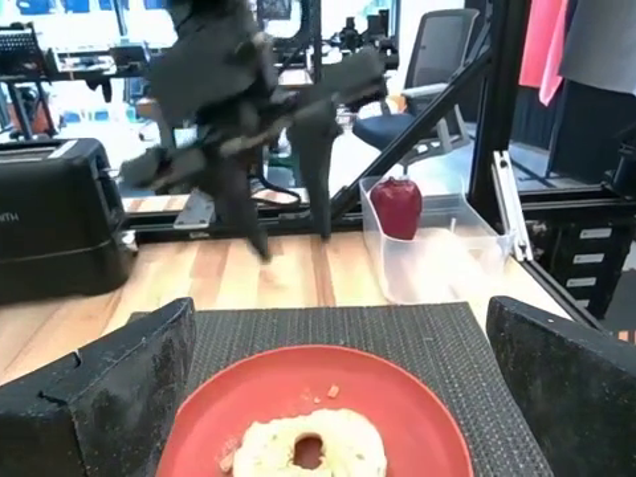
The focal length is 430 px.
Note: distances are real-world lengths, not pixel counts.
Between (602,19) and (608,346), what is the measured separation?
3.278 meters

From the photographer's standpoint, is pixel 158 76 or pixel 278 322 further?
pixel 278 322

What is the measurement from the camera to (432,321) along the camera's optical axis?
1.434ft

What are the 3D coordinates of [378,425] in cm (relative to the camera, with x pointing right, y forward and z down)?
(4.4, 31.2, 13.7)

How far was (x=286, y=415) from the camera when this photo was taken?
1.064 ft

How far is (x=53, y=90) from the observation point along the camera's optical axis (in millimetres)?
3771

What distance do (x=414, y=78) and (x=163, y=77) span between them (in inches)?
100.67

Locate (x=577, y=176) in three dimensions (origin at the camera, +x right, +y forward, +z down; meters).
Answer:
(1.820, 3.064, -0.434)

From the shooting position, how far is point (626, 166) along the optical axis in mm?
647

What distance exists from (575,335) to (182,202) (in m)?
0.717

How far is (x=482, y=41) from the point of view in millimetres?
544

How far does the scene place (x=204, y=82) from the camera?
21.6 centimetres

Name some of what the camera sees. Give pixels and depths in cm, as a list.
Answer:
- plate (313, 399): 33.6 cm

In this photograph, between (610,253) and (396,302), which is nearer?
(396,302)

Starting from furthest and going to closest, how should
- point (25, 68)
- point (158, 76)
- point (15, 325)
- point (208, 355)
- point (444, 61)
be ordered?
point (25, 68) > point (444, 61) > point (15, 325) > point (208, 355) > point (158, 76)

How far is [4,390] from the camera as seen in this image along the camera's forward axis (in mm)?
61

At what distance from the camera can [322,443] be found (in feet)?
0.960

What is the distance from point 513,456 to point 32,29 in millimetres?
4376
